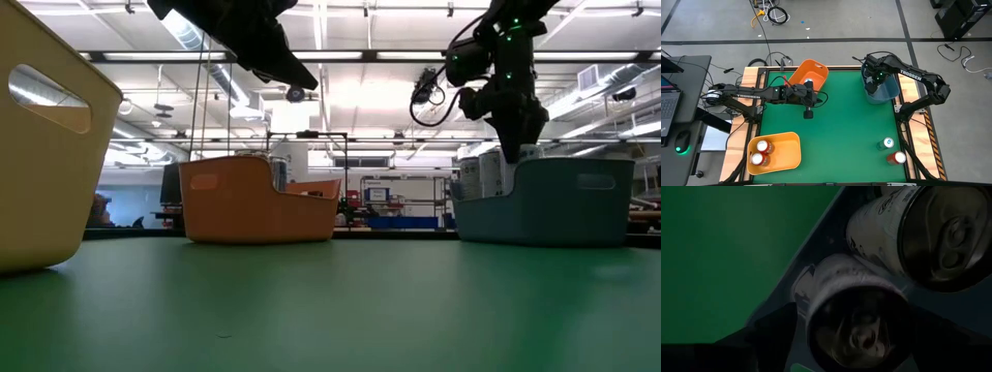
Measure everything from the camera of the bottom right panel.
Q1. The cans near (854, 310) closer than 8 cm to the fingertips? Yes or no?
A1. Yes.

